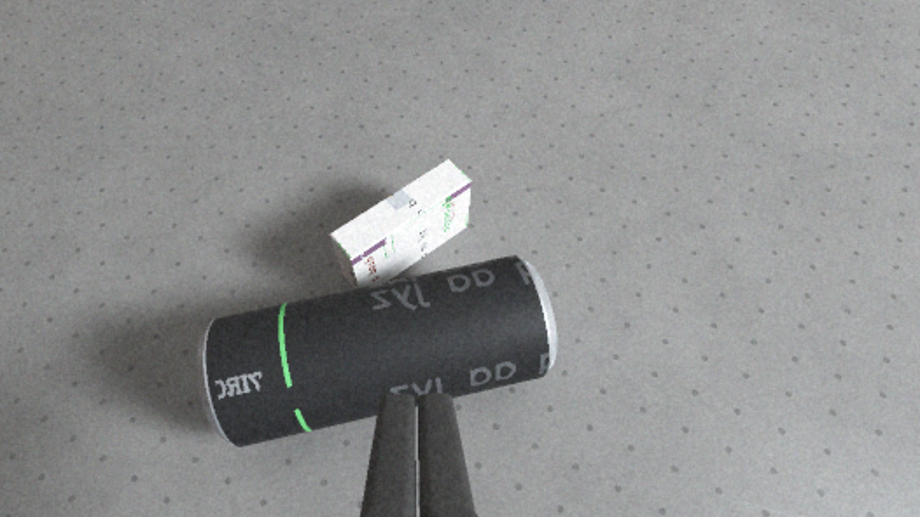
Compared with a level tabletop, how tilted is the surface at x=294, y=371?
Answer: approx. 24°
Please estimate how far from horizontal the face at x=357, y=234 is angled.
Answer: approx. 0°
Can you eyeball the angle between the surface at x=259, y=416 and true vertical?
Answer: approx. 34°
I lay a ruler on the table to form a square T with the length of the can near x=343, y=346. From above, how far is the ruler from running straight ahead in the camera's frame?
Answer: approx. 15°
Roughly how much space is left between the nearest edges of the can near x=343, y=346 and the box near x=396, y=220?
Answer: approx. 1.1 centimeters
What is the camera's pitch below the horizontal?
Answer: approx. 59°
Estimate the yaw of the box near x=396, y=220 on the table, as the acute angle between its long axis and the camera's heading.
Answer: approx. 46°
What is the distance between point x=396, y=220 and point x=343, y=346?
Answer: approx. 6.8 centimeters
